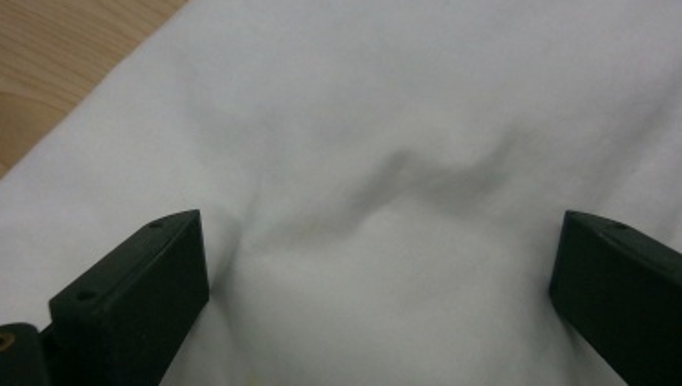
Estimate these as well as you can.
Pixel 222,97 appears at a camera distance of 10.3 centimetres.
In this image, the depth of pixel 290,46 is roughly 11.5 centimetres.
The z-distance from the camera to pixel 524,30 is 12.3 centimetres.
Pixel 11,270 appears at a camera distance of 8.5 centimetres.
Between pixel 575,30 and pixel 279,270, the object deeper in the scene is pixel 575,30.
